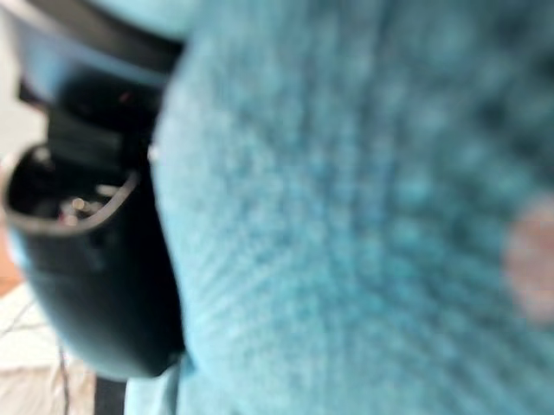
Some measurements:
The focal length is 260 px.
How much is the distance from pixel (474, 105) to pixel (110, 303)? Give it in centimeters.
~7.0 cm.
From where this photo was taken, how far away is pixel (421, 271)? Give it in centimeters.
~3.2 cm.
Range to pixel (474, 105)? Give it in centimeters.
~2.8 cm.
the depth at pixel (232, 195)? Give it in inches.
~1.6 in.
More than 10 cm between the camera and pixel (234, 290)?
Nope.
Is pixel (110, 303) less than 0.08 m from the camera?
Yep.
